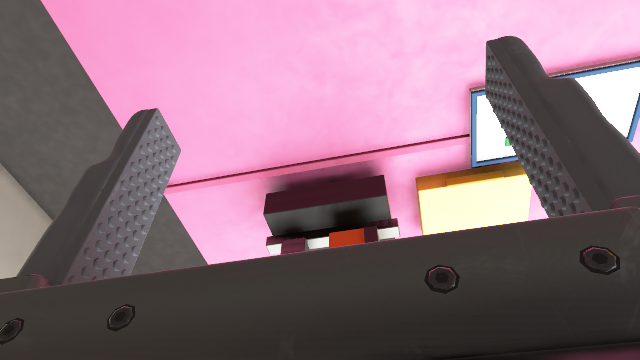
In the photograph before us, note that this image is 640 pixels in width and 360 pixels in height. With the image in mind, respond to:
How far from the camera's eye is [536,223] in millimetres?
66

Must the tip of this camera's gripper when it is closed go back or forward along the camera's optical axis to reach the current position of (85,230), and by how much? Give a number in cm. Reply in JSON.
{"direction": "back", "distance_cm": 4.1}

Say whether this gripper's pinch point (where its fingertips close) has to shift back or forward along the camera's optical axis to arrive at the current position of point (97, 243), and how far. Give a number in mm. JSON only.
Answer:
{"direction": "back", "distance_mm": 40}

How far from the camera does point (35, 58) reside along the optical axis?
1.425 meters

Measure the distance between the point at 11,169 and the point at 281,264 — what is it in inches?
81.30

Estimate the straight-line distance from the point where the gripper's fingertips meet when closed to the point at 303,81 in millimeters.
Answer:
493

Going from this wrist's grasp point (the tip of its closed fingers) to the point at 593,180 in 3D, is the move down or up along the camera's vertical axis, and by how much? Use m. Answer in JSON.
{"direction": "down", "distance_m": 0.028}

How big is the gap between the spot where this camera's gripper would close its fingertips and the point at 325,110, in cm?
51.6

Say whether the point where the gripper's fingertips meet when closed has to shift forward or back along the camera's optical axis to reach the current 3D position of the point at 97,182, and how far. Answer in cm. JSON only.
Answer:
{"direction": "back", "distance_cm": 2.7}

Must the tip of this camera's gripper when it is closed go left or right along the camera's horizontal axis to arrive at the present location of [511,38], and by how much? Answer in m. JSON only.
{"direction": "right", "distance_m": 0.058}

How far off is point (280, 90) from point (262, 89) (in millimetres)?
26

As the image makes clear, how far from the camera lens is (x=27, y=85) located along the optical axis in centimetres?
149.1

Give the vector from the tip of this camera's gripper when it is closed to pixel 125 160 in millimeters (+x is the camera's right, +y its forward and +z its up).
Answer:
(-58, -20, -22)

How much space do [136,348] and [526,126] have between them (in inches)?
3.90

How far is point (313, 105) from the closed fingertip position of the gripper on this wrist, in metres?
0.512

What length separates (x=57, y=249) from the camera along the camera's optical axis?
10.7 cm

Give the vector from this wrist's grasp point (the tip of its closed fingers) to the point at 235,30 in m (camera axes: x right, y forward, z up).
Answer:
(-0.112, 0.431, 0.171)

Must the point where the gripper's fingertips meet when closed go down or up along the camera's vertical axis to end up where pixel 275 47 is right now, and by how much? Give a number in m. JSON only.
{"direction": "up", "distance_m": 0.153}

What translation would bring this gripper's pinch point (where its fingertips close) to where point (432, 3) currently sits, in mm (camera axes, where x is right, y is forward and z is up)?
(143, 404, 196)

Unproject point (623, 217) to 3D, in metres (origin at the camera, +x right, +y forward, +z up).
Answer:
(0.043, 0.063, -0.005)
